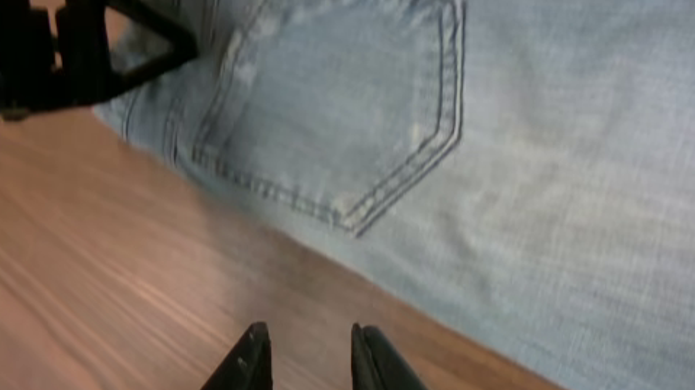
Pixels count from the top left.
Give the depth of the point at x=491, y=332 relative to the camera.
Seen from the camera, the point at x=491, y=332 lies at a depth of 0.238 m.
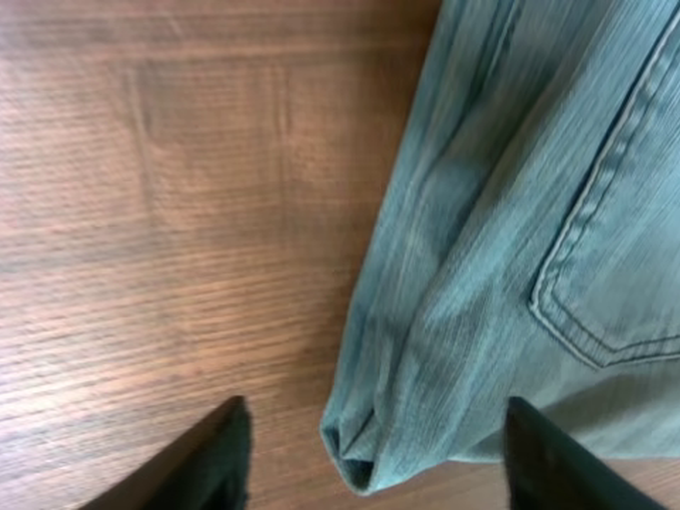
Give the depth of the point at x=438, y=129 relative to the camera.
Seen from the camera, the point at x=438, y=129 lies at a depth of 0.132 m.
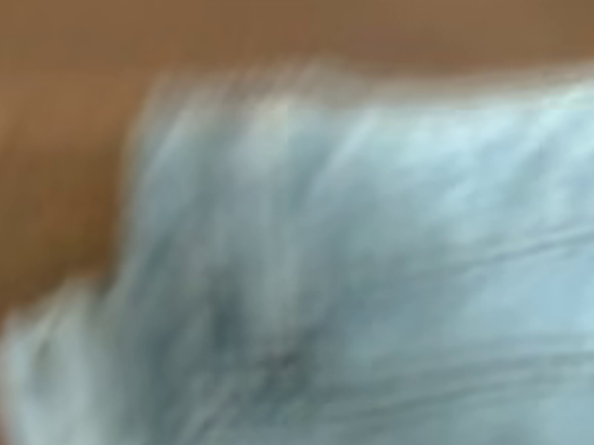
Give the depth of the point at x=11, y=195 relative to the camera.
Seen from the camera, the point at x=11, y=195 lies at a depth of 0.205 m.
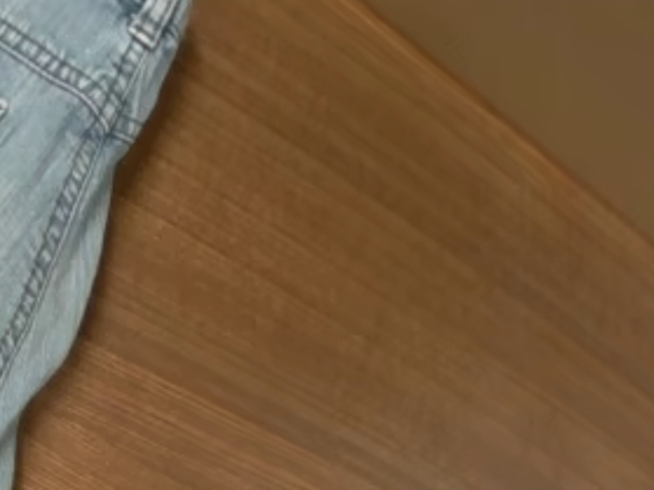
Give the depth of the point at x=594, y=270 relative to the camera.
Seen from the camera, the point at x=594, y=270 lies at a depth of 0.501 m.
